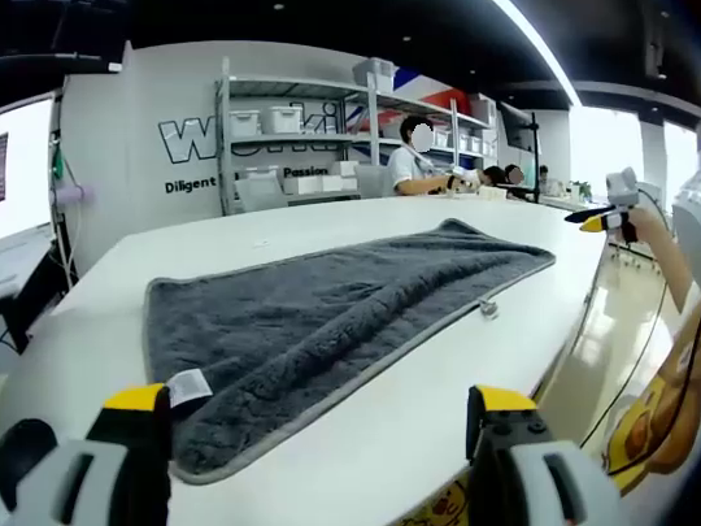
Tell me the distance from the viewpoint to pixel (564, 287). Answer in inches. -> 14 in
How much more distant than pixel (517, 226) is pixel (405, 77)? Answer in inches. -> 98 in
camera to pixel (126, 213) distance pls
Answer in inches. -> 73 in
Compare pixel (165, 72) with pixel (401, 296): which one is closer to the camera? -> Pixel (401, 296)
